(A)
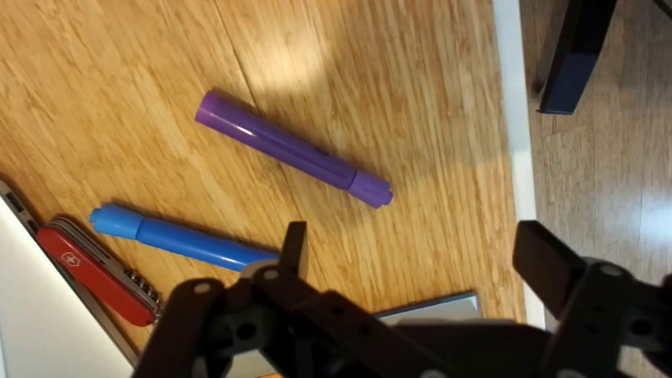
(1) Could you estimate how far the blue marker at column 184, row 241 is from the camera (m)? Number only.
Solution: 0.242
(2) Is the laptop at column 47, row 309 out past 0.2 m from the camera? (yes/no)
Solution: Yes.
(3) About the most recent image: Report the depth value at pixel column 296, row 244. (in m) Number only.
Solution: 0.135
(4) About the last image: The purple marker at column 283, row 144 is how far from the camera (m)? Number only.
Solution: 0.221
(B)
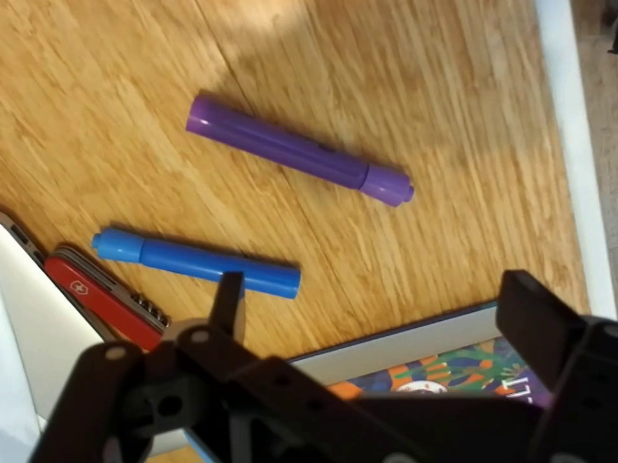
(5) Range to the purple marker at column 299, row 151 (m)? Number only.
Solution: 0.243
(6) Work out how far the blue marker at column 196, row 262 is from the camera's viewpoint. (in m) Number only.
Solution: 0.274
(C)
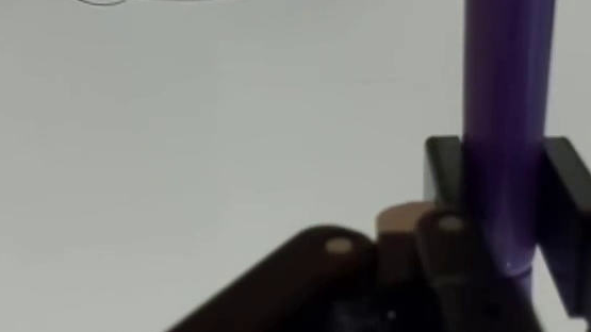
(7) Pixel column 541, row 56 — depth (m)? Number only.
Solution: 0.140
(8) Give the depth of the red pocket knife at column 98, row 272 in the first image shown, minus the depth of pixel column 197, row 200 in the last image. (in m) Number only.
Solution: -0.338
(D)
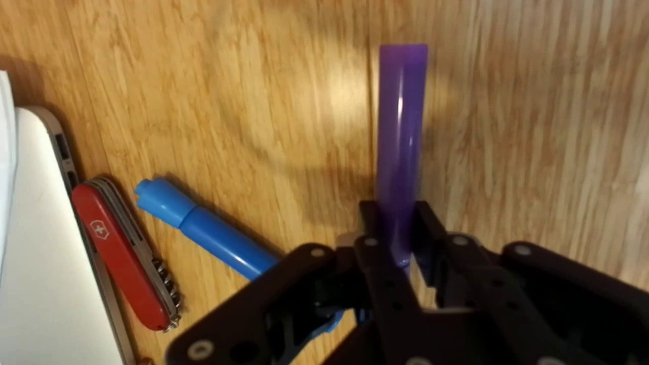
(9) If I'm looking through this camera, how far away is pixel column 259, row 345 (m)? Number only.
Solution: 0.085
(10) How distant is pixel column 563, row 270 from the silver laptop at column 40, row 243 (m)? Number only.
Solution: 0.241
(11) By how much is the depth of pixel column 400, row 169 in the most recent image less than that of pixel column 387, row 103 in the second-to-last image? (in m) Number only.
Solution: 0.406
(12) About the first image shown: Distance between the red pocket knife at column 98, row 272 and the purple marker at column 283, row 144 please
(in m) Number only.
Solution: 0.142
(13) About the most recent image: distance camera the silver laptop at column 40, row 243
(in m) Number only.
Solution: 0.200
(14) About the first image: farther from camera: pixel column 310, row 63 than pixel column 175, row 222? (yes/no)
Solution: No.
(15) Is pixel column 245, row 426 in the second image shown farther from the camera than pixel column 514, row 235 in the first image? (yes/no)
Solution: No.
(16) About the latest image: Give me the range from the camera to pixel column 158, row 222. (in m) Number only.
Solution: 0.205
